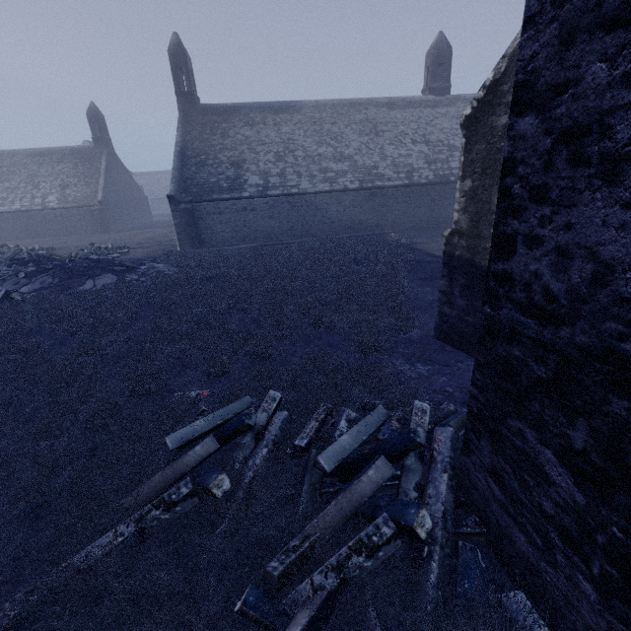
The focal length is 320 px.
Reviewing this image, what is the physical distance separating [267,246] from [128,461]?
53.7 ft

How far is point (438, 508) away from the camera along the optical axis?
2.95 metres

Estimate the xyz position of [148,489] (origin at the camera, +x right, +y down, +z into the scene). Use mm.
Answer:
(-1751, 1824, 3307)

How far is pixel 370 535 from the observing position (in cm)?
255

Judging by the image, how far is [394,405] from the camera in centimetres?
443

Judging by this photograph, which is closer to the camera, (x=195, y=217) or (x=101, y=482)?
(x=101, y=482)

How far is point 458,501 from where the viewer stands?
322cm

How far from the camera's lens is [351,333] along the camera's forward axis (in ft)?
23.9

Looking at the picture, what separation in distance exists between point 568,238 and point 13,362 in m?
9.60

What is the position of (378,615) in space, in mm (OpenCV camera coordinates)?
(453, 2173, 2283)

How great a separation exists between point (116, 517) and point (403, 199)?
71.7 feet

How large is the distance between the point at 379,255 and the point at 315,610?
11.9 m

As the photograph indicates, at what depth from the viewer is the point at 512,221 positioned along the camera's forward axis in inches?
85.2

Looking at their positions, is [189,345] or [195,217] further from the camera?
[195,217]

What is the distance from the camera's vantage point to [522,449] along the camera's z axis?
2.33 meters

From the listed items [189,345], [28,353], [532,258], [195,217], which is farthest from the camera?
[195,217]

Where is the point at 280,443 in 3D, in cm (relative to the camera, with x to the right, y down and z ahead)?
(-42, 154, 380)

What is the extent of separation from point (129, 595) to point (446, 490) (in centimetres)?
285

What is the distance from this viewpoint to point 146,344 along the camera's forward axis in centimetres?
656

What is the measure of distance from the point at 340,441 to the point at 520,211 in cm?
283

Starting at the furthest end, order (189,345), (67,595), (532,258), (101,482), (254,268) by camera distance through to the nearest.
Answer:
1. (254,268)
2. (189,345)
3. (101,482)
4. (67,595)
5. (532,258)

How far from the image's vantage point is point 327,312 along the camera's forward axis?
305 inches

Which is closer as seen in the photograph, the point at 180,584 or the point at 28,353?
the point at 180,584
